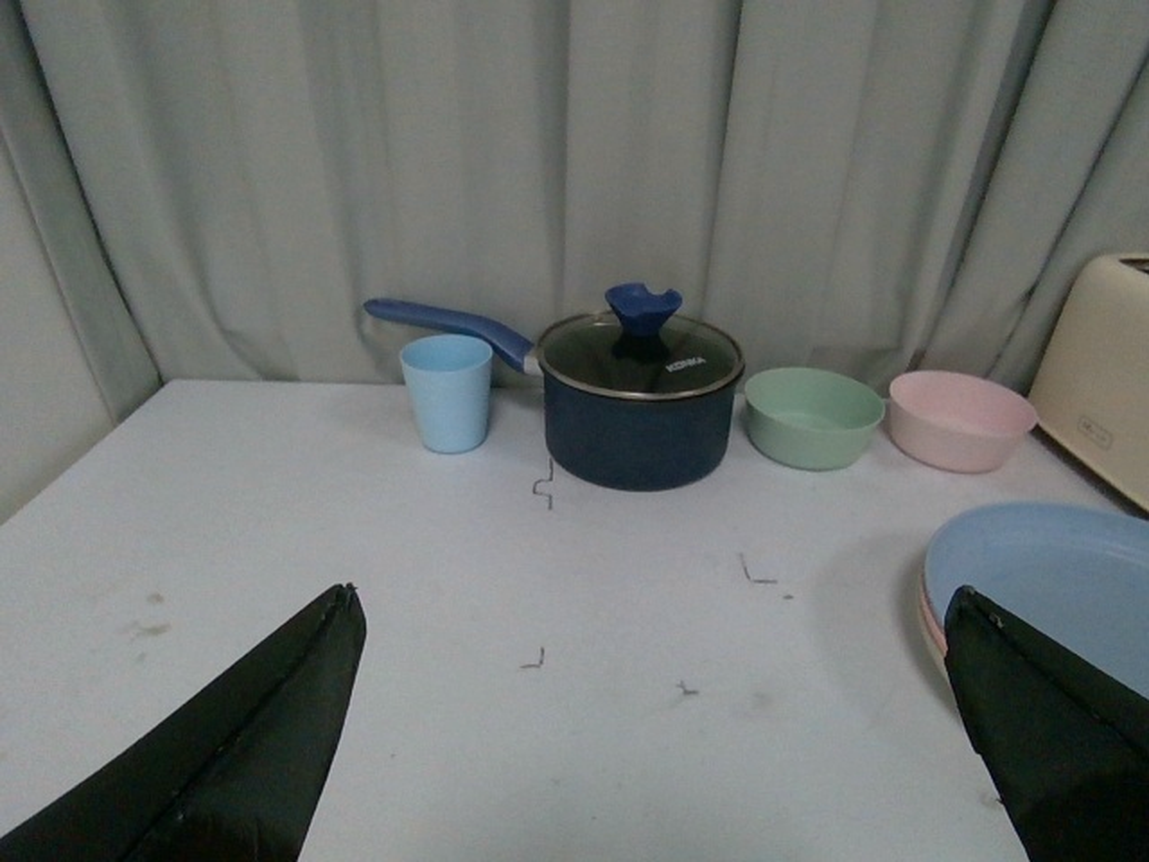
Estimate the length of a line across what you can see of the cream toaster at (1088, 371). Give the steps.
Actual span ≈ 17.4 cm
Endpoints: (1088, 263), (1088, 467)
Span in the image = 467 - 263 = 204 px
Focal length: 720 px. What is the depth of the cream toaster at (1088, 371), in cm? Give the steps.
Distance from the camera = focal length · actual span / span in the image = 720 · 17.4 / 204 = 61.4 cm
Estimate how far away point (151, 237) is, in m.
0.612
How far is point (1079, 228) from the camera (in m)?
0.602
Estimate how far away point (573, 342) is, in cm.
58.9
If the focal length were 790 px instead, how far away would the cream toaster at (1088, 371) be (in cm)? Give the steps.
Distance from the camera = focal length · actual span / span in the image = 790 · 17.4 / 204 = 67.4 cm
